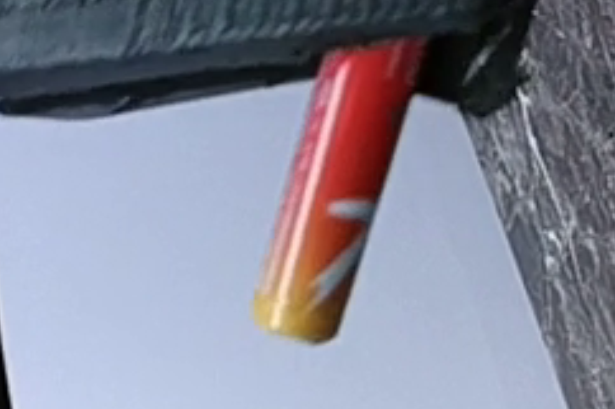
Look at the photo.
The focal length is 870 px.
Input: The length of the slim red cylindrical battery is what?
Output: Maybe 3.1 cm.
